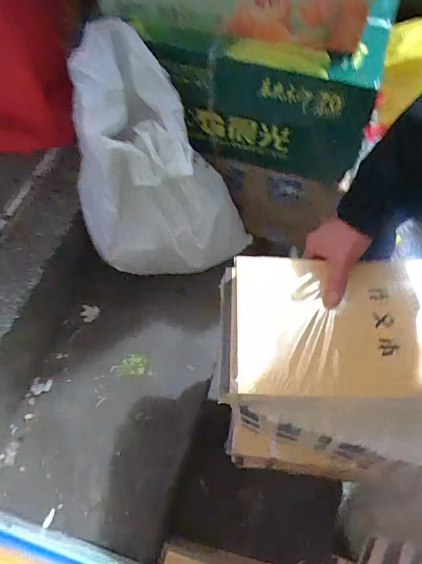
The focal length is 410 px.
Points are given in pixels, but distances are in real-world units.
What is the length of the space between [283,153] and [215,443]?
0.551 metres

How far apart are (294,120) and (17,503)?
0.740 metres

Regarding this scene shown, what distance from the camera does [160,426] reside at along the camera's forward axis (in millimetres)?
731

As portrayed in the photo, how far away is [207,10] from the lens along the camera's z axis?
0.650 metres

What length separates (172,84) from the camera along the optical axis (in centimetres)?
58.5

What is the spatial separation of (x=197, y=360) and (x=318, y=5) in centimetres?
59.2

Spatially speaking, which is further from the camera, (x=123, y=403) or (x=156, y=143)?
(x=123, y=403)

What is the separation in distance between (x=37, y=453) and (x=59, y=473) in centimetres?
5.2

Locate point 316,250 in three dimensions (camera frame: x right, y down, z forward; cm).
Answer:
(13.5, -4.0, 52.9)

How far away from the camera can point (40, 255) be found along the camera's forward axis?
0.731m

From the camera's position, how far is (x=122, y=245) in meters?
0.694

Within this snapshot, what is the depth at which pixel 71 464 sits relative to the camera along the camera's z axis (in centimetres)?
69.7

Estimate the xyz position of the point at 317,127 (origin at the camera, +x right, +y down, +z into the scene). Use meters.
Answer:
(0.162, -0.236, 0.632)

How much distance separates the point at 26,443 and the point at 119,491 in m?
0.179

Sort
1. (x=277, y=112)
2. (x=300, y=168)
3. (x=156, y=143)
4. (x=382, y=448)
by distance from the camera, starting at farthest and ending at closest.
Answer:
(x=300, y=168), (x=277, y=112), (x=156, y=143), (x=382, y=448)

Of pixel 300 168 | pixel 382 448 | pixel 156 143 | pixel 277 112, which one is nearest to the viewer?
pixel 382 448

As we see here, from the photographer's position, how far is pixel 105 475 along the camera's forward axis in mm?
693

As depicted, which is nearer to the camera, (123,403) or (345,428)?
(345,428)

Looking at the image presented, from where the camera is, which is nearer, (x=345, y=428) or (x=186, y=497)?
(x=345, y=428)

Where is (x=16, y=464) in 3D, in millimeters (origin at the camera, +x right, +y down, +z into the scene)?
(-324, 303, 685)

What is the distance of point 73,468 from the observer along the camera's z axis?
2.276 ft

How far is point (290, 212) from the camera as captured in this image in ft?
2.690

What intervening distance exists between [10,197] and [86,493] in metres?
0.526
